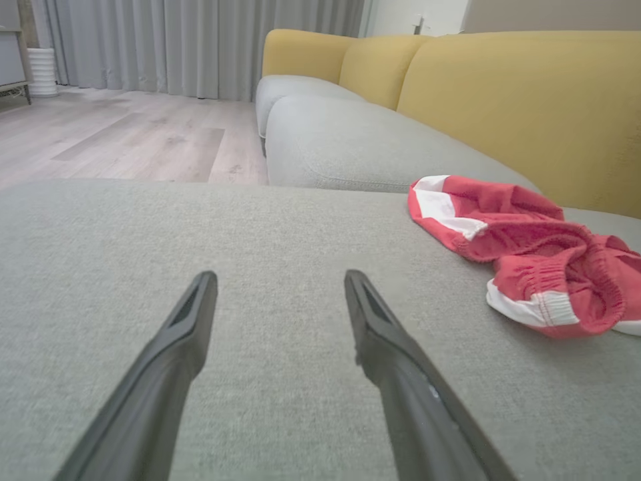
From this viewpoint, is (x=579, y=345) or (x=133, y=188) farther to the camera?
(x=133, y=188)

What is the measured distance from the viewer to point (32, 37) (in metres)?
2.323

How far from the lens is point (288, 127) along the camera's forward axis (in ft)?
3.368

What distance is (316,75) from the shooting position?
265.3 cm

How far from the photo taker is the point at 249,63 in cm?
329.1

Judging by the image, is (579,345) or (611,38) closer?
(579,345)

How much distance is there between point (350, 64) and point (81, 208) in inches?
96.71

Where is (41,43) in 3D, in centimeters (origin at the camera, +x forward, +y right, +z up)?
(256.8, -244.3, 175.9)

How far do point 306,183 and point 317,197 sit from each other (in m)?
0.277

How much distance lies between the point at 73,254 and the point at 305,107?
1.071 meters

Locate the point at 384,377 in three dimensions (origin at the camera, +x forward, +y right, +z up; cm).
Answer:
(8.0, 1.5, -3.3)

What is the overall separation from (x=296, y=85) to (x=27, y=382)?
1.992 m

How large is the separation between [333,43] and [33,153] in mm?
2172

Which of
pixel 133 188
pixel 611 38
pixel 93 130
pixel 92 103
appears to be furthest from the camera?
pixel 92 103

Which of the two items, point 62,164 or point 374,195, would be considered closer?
point 374,195

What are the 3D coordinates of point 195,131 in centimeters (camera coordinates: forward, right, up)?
(209.6, -82.5, 72.2)

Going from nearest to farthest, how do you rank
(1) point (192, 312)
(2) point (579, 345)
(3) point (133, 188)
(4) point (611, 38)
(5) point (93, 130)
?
(1) point (192, 312) < (2) point (579, 345) < (3) point (133, 188) < (4) point (611, 38) < (5) point (93, 130)

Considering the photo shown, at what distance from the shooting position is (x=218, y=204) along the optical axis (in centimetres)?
35.2

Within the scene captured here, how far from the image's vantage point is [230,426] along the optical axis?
151mm

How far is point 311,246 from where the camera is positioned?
0.296 meters

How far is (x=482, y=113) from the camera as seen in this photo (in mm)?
1075

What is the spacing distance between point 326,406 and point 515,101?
1044 millimetres

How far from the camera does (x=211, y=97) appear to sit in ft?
10.974
